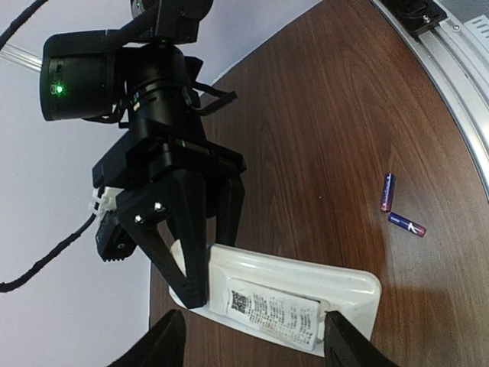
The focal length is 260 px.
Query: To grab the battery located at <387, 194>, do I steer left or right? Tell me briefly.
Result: The battery located at <387, 194> lies to the gripper's right.
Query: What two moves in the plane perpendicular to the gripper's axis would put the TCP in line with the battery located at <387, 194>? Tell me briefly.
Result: Go 14.9 cm to the right and 2.4 cm down.
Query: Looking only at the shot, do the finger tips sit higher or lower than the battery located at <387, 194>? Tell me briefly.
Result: In the shot, the finger tips appear lower than the battery located at <387, 194>.
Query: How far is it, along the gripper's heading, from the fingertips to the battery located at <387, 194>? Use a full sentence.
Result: The along-axis distance from the fingertips to the battery located at <387, 194> works out to 17.3 cm.
